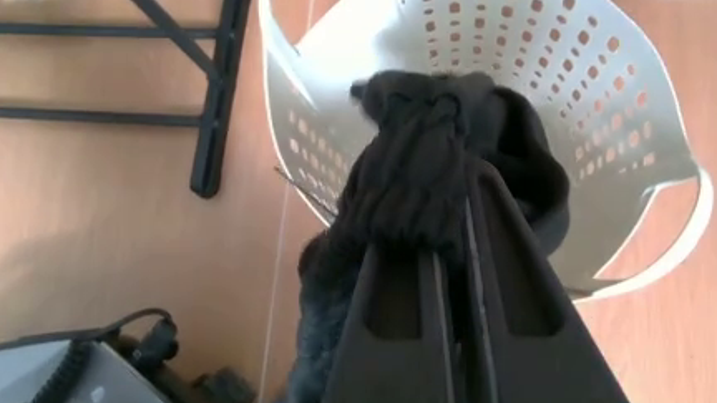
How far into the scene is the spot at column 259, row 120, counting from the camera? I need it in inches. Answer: Approximately 36.9 inches.
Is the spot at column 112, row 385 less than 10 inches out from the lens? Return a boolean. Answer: false
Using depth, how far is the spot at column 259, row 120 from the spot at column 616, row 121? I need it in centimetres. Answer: Approximately 56.7 centimetres.
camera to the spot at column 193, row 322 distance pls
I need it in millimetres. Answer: Approximately 878 millimetres.
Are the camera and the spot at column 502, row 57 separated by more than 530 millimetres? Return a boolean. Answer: true
